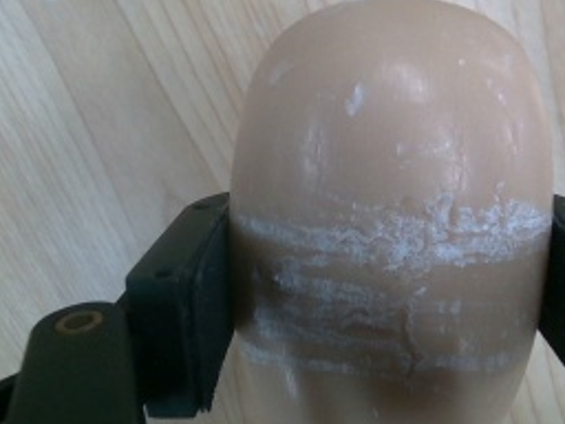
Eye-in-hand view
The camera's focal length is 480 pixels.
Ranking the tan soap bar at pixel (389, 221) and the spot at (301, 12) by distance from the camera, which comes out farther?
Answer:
spot at (301, 12)
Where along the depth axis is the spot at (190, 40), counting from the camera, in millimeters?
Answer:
116
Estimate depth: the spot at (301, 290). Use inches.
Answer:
3.0
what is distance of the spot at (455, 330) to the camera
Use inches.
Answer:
2.9
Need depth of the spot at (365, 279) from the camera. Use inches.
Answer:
2.8
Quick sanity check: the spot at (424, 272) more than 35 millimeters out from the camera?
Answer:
yes
